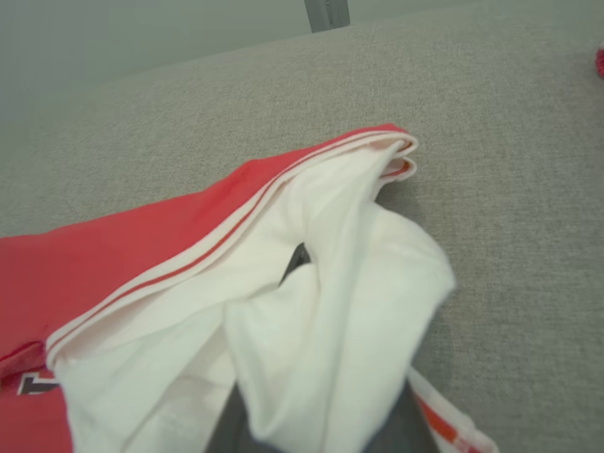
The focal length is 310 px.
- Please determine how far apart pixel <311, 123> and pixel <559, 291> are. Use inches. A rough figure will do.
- Straight line: 6 inches.
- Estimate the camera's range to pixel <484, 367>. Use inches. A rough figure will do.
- I'd estimate 4 inches.
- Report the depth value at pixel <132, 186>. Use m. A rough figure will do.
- Depth: 0.21 metres.
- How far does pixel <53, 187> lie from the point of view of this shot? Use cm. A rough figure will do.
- 24 centimetres, roughly.
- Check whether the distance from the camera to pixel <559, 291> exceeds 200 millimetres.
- No
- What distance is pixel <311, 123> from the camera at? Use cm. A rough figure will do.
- Approximately 20 centimetres.
